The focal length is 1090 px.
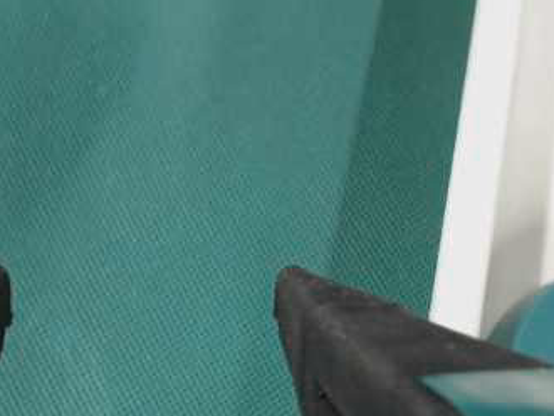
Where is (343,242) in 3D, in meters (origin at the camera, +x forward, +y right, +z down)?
(0.271, 0.016, 0.009)

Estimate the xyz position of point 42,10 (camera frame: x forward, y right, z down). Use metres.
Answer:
(0.272, -0.059, -0.050)

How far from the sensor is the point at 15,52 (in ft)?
0.876

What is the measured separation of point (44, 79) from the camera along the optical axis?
26.6 centimetres

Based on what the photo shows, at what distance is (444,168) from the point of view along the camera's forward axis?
0.932 ft

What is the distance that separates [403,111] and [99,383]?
10.6cm

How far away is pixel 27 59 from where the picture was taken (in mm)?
267

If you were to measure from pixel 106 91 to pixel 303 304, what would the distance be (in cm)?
14.5

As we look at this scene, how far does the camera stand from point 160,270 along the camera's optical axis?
0.258m

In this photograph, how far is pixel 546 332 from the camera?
254 millimetres

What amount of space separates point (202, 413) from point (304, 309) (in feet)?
0.392

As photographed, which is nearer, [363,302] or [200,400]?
[363,302]

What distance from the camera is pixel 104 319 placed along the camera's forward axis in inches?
9.89

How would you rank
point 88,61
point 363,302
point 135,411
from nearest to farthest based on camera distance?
point 363,302
point 135,411
point 88,61

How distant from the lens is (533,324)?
255mm

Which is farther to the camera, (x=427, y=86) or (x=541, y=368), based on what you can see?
(x=427, y=86)

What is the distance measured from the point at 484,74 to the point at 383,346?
141 mm

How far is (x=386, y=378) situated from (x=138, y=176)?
0.167 metres

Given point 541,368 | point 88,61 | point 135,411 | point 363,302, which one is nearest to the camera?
point 541,368

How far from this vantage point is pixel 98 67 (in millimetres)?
271

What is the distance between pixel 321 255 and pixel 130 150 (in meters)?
0.054

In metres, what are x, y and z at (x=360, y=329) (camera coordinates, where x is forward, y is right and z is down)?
(0.119, 0.009, 0.013)

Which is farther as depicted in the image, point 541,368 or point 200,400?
point 200,400
